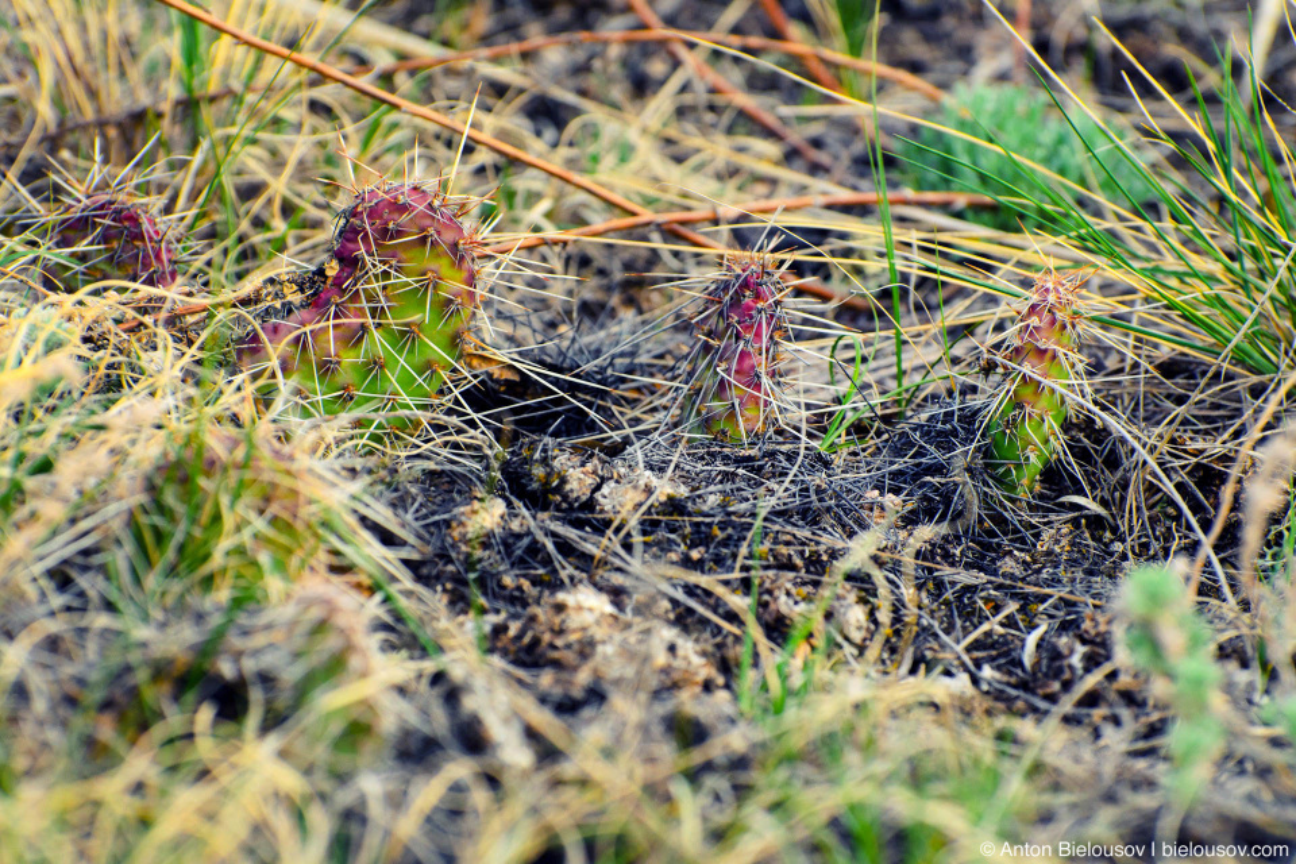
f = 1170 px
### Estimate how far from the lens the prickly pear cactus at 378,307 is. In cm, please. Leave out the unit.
32.3

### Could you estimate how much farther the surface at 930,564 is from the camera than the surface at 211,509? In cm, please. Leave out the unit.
5.1

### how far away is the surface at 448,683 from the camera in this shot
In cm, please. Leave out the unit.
26.4

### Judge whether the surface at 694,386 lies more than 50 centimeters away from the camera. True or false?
False.

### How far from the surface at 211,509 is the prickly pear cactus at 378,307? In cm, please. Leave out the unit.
8.1

